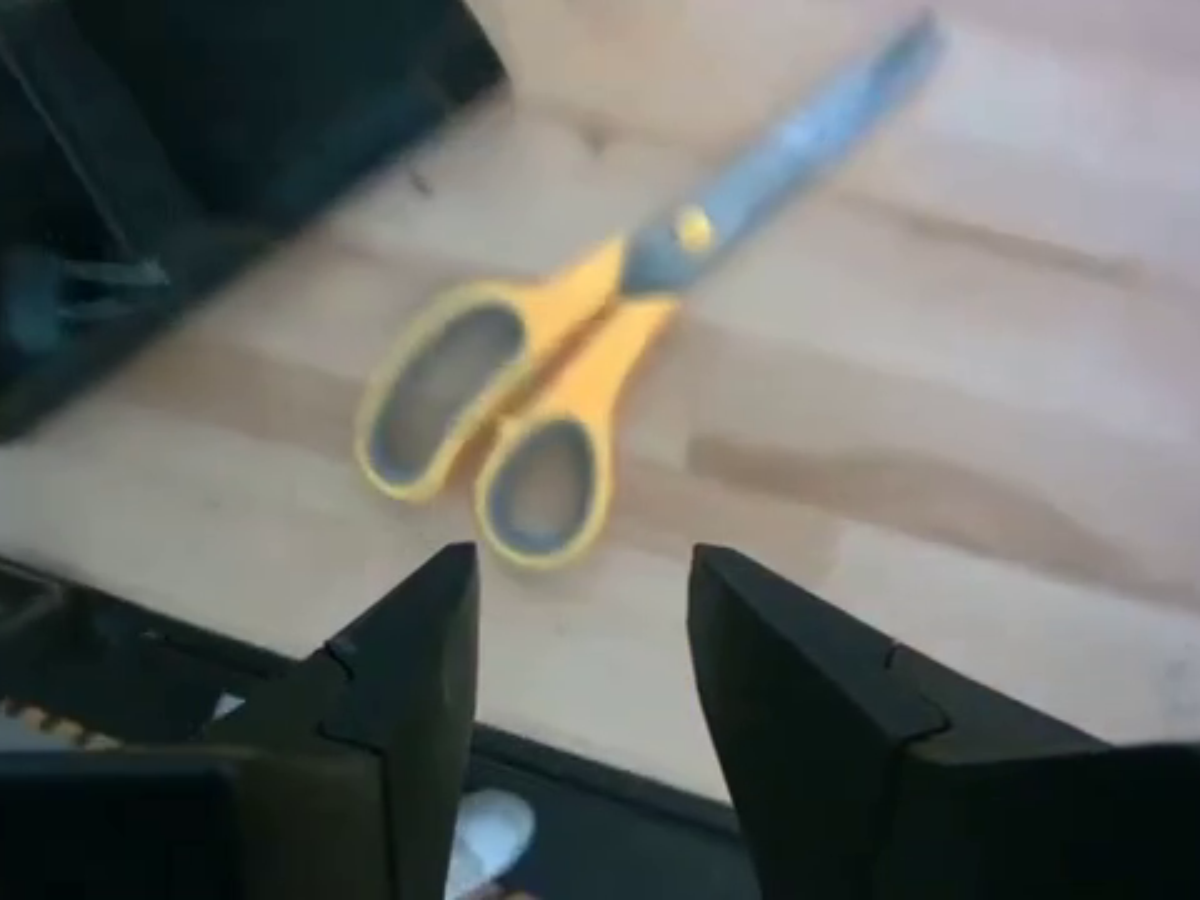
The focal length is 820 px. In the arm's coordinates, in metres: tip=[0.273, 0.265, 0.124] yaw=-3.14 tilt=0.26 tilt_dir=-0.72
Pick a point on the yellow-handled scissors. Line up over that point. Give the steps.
Yellow-handled scissors: pixel (588, 338)
Going straight down, the gripper lands at: (648, 427)
Error right in the picture ~ -0.017 m
Error up in the picture ~ 0.025 m
Picture right, in the arm's axes = (cos(yaw), sin(yaw)) = (cos(-3.14), sin(-3.14)) = (-1.000, -0.002)
Picture up, in the arm's axes = (-sin(yaw), cos(yaw)) = (0.002, -1.000)
Move = error right * picture right + error up * picture up = -0.017 * (-1.000, -0.002) + 0.025 * (0.002, -1.000) = (0.017, -0.025) m
New position = tip + move = (0.273, 0.265) + (0.017, -0.025) = (0.290, 0.240) m
Distance to move = sqrt(0.017**2 + (-0.025)**2) = 0.030 m
Lined up to begin with (within 0.02 m)? 0.030 >= 0.02, so no
